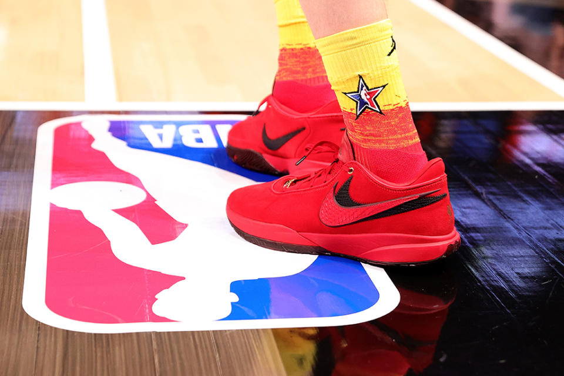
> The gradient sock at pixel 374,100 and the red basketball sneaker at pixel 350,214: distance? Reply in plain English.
About 0.16 m apart.
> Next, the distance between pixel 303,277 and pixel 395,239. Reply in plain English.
About 0.13 m.
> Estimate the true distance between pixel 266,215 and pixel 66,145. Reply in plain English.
My estimate is 0.47 m.
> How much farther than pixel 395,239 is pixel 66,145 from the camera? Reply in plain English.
Around 0.36 m deeper.
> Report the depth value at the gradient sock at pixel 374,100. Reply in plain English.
Roughly 1.38 m.
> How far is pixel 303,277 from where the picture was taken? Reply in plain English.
Roughly 1.41 m from the viewpoint.
